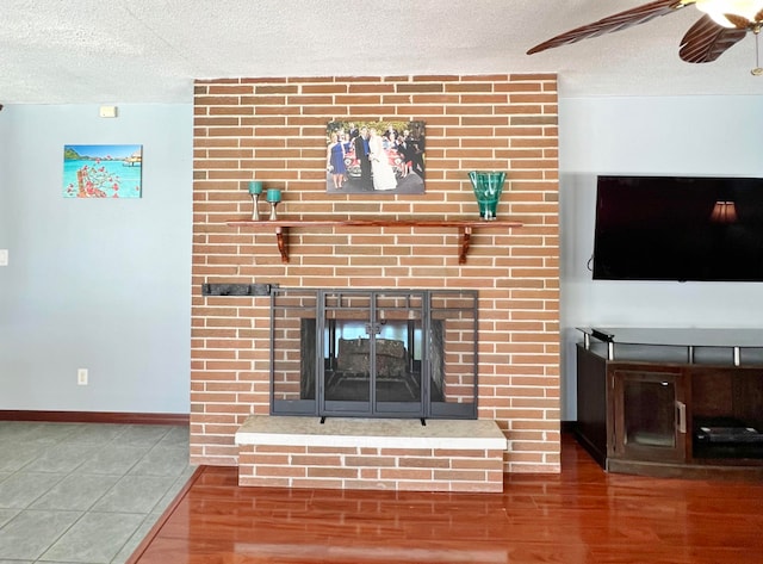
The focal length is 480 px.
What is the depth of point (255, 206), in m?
2.545
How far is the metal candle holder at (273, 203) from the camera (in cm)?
248.8
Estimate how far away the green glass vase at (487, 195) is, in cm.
245.7
